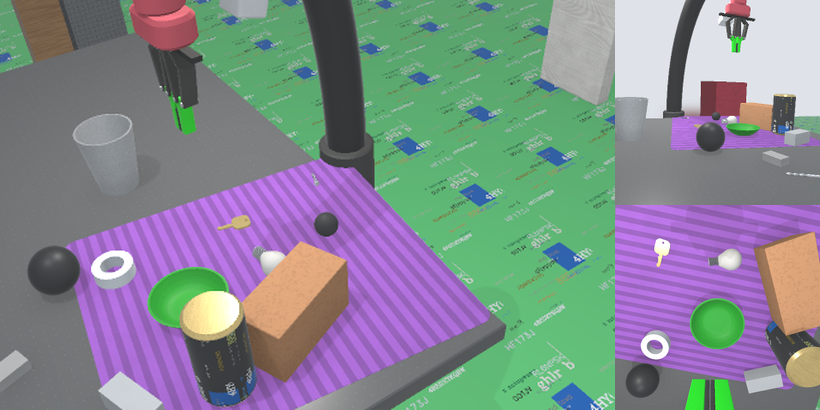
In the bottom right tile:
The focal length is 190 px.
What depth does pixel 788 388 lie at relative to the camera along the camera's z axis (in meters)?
0.423

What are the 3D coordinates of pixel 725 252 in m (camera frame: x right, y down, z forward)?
(0.013, -0.090, 0.308)

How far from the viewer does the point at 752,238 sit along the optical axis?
1.076 ft

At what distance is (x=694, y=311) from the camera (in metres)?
0.341

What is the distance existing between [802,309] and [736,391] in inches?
9.70

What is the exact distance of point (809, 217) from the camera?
32.0 centimetres

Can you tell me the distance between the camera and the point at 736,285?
0.352 meters

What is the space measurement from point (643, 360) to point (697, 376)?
12.1 centimetres

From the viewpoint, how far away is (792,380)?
0.272 meters

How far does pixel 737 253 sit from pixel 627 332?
0.872ft

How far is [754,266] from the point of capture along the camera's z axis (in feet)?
1.123

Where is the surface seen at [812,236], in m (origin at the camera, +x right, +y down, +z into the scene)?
(0.125, -0.095, 0.255)

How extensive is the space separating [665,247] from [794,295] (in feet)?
0.744

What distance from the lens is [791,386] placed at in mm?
422

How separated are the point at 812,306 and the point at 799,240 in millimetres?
97

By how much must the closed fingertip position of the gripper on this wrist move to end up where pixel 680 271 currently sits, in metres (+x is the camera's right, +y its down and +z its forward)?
(-0.062, -0.118, 0.220)

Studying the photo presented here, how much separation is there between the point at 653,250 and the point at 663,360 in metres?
0.226

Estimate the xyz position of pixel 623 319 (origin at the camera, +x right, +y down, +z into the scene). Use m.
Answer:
(-0.187, 0.023, 0.368)

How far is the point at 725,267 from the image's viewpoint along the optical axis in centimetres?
31.4
